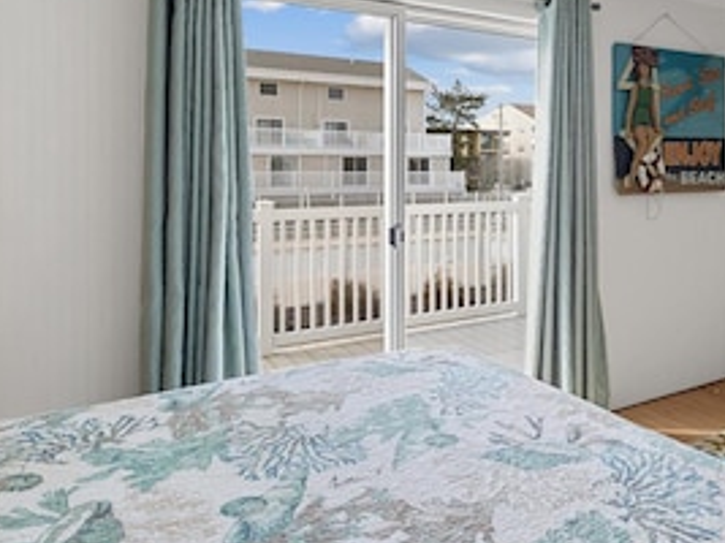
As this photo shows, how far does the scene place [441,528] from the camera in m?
1.18

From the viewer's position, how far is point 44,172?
2422 millimetres

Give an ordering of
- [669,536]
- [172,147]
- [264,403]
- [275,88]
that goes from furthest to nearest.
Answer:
1. [275,88]
2. [172,147]
3. [264,403]
4. [669,536]

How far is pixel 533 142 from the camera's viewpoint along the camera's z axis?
3342 mm

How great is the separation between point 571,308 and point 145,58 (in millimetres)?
2229

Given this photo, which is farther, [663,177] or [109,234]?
[663,177]

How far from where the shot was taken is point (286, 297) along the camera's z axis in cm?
419

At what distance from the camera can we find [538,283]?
129 inches

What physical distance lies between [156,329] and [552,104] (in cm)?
205

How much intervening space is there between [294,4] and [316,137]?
24.3 inches

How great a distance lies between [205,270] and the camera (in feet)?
8.32

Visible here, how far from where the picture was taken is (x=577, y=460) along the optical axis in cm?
138

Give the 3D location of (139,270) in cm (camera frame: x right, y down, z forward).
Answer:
(-78, -3, 258)

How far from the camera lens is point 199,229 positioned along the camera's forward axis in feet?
8.25

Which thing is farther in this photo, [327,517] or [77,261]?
[77,261]

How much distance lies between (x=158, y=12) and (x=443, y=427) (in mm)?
1741

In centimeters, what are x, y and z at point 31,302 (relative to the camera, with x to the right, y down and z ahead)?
(-108, 7, 247)

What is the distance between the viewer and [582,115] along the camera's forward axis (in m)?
3.18

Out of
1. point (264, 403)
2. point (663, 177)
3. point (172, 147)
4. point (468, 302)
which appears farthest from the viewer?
point (468, 302)

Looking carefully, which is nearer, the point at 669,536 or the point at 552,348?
the point at 669,536

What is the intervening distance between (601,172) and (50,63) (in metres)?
2.61

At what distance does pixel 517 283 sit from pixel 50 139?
2913mm

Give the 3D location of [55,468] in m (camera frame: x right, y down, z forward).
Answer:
(-0.59, 0.37, 1.50)
